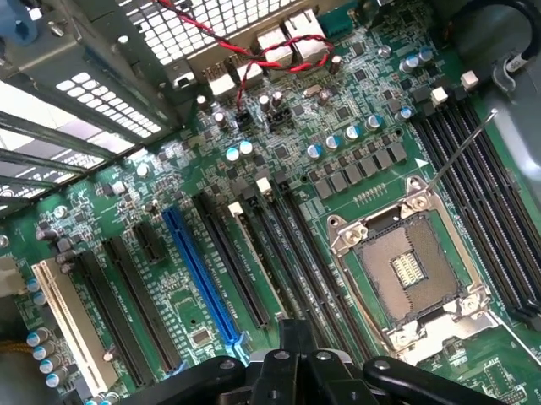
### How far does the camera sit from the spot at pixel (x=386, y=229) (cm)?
20.6 centimeters.

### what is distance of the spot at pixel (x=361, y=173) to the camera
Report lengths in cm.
20.9 centimeters.

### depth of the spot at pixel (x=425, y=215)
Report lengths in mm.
205 millimeters.

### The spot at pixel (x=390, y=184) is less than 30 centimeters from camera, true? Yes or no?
Yes.

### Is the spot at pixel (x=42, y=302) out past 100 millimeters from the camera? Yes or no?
Yes.

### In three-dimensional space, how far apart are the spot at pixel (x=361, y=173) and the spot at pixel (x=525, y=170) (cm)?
10.2 centimeters.

